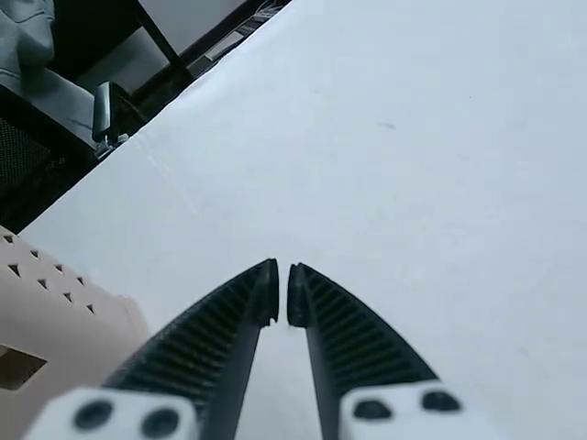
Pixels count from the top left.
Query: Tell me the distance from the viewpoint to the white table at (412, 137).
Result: 26.9 cm
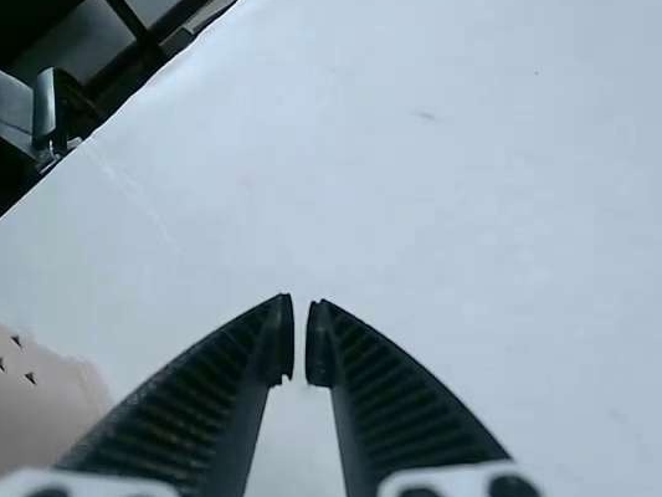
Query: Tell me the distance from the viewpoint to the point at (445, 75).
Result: 29.3 cm
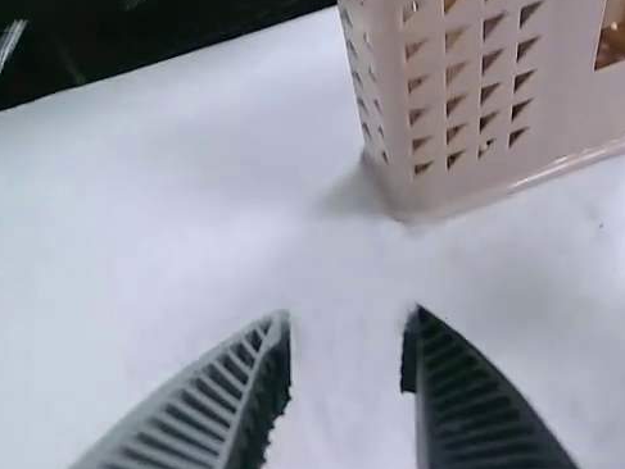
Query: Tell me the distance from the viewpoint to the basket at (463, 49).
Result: 21.4 cm
